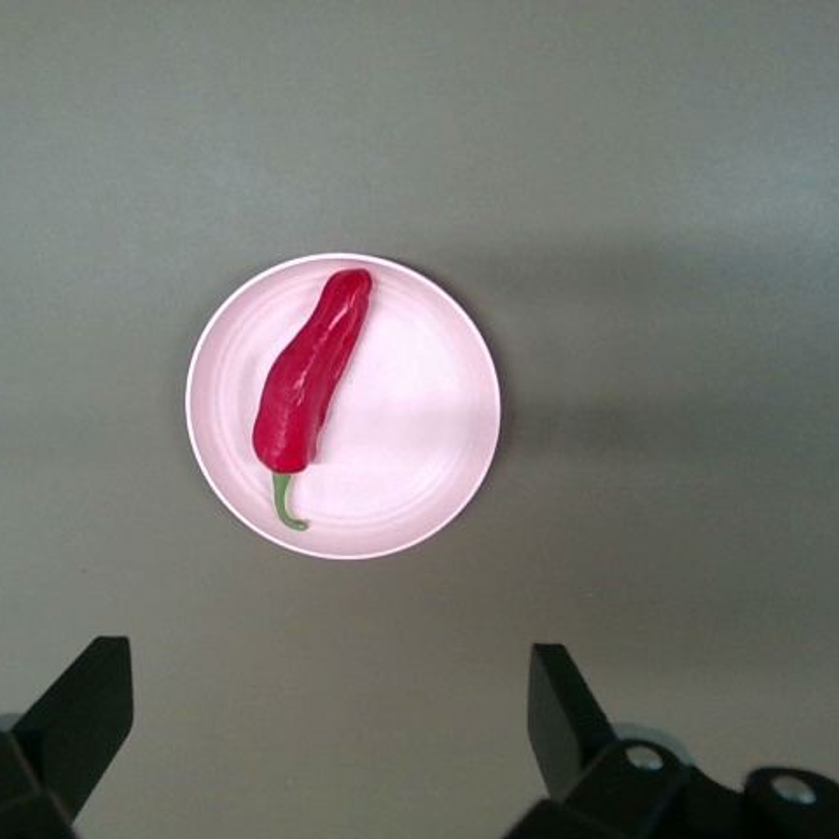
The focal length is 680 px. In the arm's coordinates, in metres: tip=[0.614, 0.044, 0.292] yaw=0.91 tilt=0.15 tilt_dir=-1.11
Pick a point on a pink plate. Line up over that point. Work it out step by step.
Pink plate: at (409, 436)
Spot straight below the gripper: (387, 422)
Error right in the picture ≈ 0.015 m
Error up in the picture ≈ -0.009 m
Picture right, in the arm's axes = (cos(yaw), sin(yaw)) = (cos(0.91), sin(0.91)) = (0.614, 0.790)
Picture up, in the arm's axes = (-sin(yaw), cos(yaw)) = (-0.790, 0.614)
Move = error right × picture right + error up × picture up = 0.015 × (0.614, 0.790) + (-0.009) × (-0.790, 0.614) = (0.016, 0.006) m
Target = tip + move = (0.614, 0.044) + (0.016, 0.006) = (0.630, 0.050) m
Length of the move = √(0.016² + 0.006²) = 0.017 m
Lined up before moving (within 0.02 m)? 0.017 < 0.02, so yes
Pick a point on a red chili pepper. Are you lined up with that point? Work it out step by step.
Red chili pepper: at (305, 376)
Spot straight below the gripper: (387, 422)
Error right in the picture ≈ -0.047 m
Error up in the picture ≈ 0.037 m
Picture right, in the arm's axes = (cos(yaw), sin(yaw)) = (cos(0.91), sin(0.91)) = (0.614, 0.790)
Picture up, in the arm's axes = (-sin(yaw), cos(yaw)) = (-0.790, 0.614)
Move = error right × picture right + error up × picture up = -0.047 × (0.614, 0.790) + 0.037 × (-0.790, 0.614) = (-0.058, -0.014) m
Target = tip + move = (0.614, 0.044) + (-0.058, -0.014) = (0.556, 0.030) m
Length of the move = √((-0.058)² + (-0.014)²) = 0.060 m
Lined up (within 0.02 m)? 0.060 ≥ 0.02, so no
